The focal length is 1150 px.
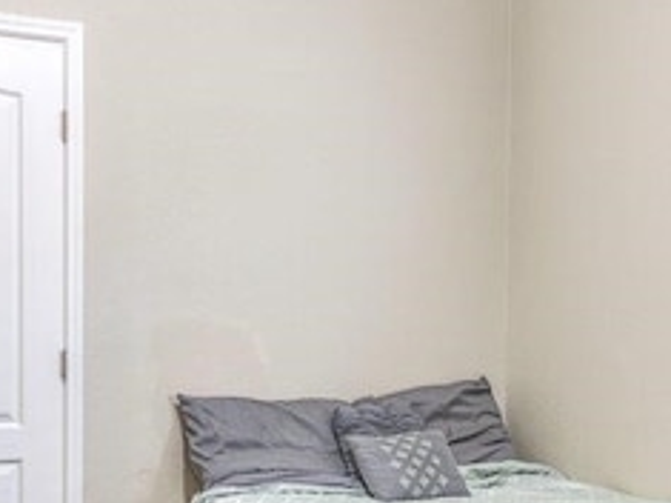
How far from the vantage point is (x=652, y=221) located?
3814 mm

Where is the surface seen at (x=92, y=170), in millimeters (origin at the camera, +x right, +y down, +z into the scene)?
(-785, -258, 3722)

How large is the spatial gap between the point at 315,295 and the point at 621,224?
1079mm

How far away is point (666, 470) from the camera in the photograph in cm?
370

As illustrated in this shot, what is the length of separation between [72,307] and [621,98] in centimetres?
196

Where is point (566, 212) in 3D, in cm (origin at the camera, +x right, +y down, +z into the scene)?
(83, -13, 419)

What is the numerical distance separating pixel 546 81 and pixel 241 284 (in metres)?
1.38

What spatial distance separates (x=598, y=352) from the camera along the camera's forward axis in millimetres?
4002

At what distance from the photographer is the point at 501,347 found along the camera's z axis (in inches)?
176

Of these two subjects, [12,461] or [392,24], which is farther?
[392,24]

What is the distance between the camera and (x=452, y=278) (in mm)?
4371

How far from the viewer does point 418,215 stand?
14.2ft

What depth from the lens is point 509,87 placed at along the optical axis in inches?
178

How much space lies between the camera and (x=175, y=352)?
3.83 m

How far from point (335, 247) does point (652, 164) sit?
1.12m

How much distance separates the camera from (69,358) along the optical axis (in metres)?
3.62

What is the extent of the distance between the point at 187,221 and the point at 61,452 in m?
0.87

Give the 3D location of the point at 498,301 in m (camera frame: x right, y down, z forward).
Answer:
(0.63, 0.20, 4.47)

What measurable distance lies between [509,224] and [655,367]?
938mm
